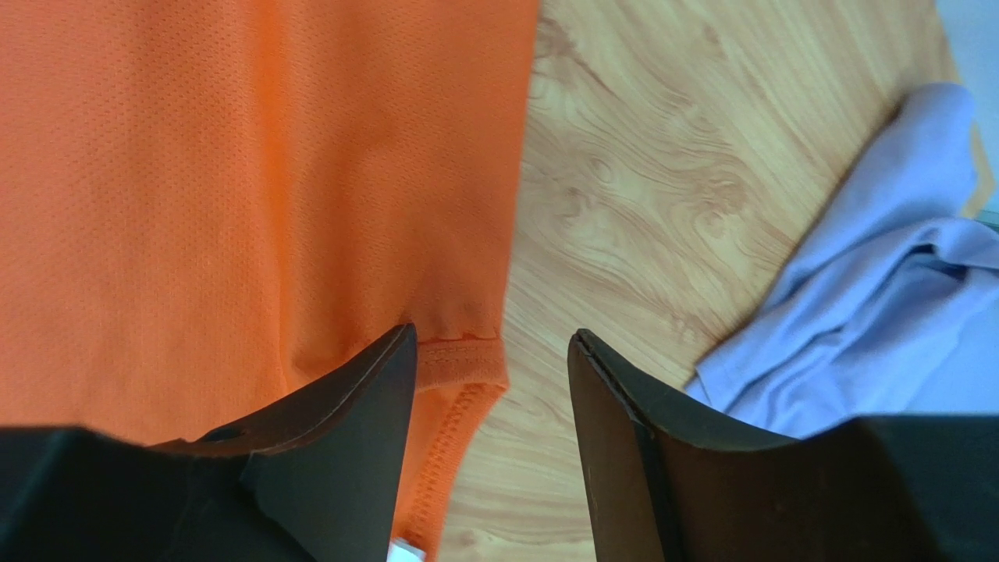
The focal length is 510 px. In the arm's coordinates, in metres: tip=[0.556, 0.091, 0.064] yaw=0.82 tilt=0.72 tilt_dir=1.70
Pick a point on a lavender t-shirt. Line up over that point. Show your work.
Lavender t-shirt: at (868, 293)
Going straight down, the gripper lands at: (443, 298)
Gap right in the picture ≈ 0.212 m
Gap up in the picture ≈ -0.028 m
Picture right, in the arm's axes = (cos(yaw), sin(yaw)) = (cos(0.82), sin(0.82)) = (0.682, 0.731)
Picture up, in the arm's axes = (-sin(yaw), cos(yaw)) = (-0.731, 0.682)
Move = gap right × picture right + gap up × picture up = 0.212 × (0.682, 0.731) + (-0.028) × (-0.731, 0.682) = (0.165, 0.136) m
Goal = tip + move = (0.556, 0.091) + (0.165, 0.136) = (0.721, 0.227) m
Length of the move = √(0.165² + 0.136²) = 0.214 m
Lined up before the move (within 0.02 m)? 0.214 ≥ 0.02, so no
